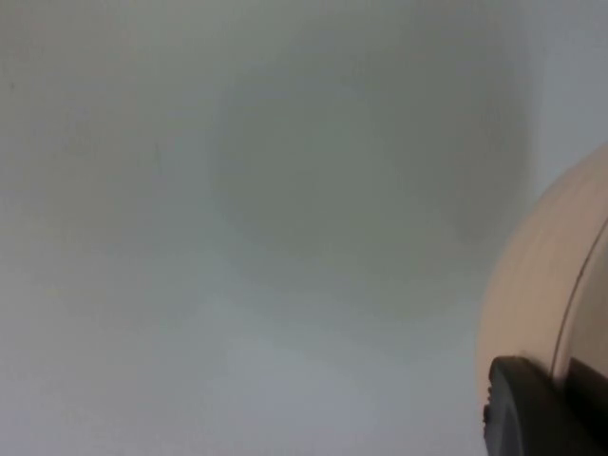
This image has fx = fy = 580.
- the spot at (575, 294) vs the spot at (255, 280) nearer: the spot at (575, 294)
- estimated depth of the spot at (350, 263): 26 centimetres
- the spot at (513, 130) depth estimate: 27 centimetres
